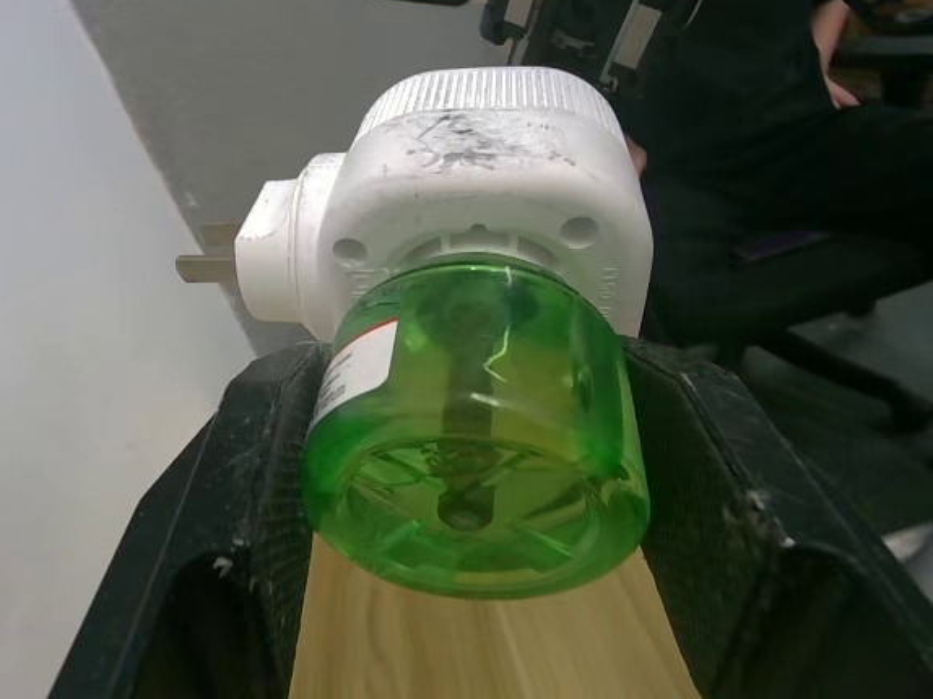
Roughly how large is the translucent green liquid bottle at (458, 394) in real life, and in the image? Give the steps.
Real size ≈ 4.5 cm
Edges: (436, 262), (492, 597)
Apparent size = sqrt((492 - 436)^2 + (597 - 262)^2) = 340 px
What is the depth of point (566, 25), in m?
0.167
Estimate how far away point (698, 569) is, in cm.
6.8
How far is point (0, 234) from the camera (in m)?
0.358
